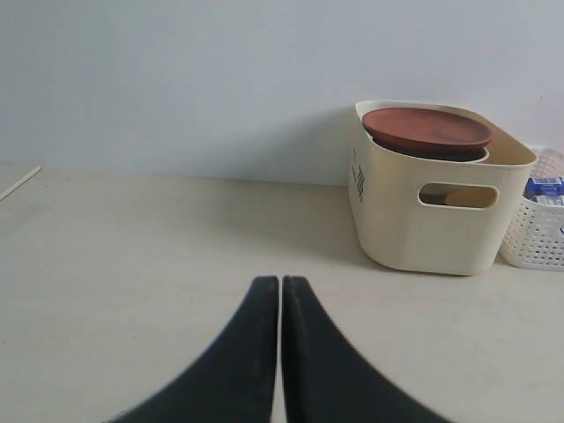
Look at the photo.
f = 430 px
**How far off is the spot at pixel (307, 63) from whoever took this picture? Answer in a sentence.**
It's about 571 mm away.

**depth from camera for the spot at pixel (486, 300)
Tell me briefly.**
About 459 mm from the camera.

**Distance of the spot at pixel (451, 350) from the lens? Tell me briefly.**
About 391 mm.

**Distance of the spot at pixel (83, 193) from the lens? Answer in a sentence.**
That's 602 mm.

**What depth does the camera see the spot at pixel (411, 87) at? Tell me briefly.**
Around 588 mm.

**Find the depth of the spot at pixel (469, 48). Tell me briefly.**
Roughly 563 mm.

